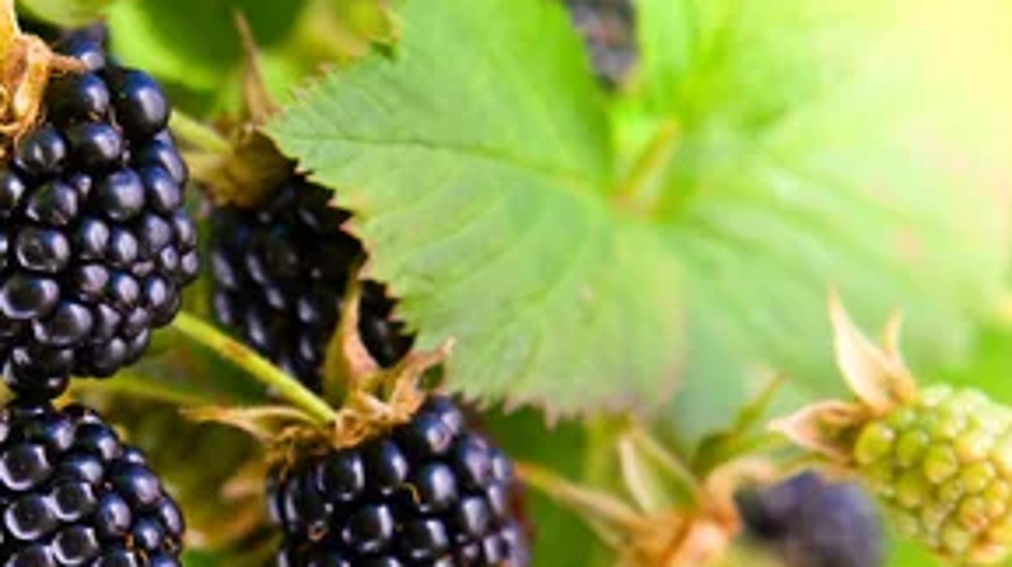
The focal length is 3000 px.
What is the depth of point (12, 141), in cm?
20.3
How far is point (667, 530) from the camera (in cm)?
24.1
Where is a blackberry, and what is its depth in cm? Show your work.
Location: (54, 229)
Edges: (8, 383), (103, 54)
Apparent span = √((103 - 8)² + (383 - 54)²) = 342 px
True span ≈ 2.3 cm
Distance = focal length × true span / apparent span = 3000 × 2.3 / 342 = 20.2 cm
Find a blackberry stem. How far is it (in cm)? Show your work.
Location: (257, 369)
Edges: (180, 316), (337, 421)
Apparent span = √((337 - 180)² + (421 - 316)²) = 189 px
True span ≈ 1.4 cm
Distance = focal length × true span / apparent span = 3000 × 1.4 / 189 = 22.2 cm
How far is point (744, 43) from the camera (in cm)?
26.7
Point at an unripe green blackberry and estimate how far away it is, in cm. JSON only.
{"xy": [961, 474], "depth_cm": 22.9}
